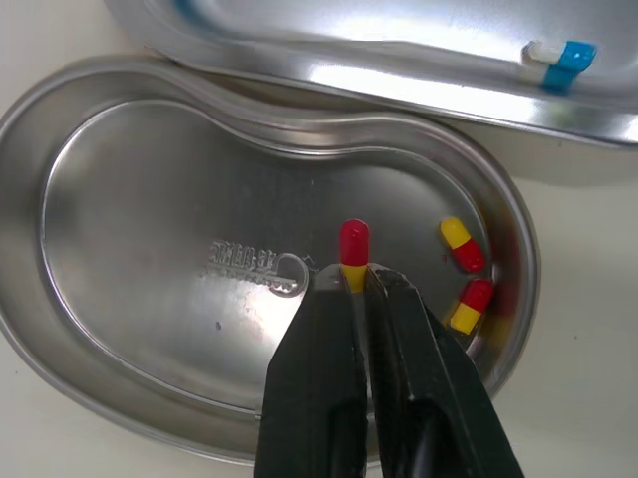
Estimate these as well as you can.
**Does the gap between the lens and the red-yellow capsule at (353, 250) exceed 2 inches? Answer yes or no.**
Yes.

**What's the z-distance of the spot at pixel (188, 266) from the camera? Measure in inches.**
About 6.0 inches.

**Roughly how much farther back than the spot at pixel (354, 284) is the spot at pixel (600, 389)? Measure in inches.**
About 1.7 inches.

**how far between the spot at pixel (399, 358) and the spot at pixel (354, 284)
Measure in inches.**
About 1.3 inches.

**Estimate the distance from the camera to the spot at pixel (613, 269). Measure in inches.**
About 5.3 inches.

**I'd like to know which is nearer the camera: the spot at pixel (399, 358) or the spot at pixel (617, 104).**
The spot at pixel (399, 358).

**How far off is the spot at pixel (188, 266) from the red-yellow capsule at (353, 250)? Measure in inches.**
About 3.1 inches.

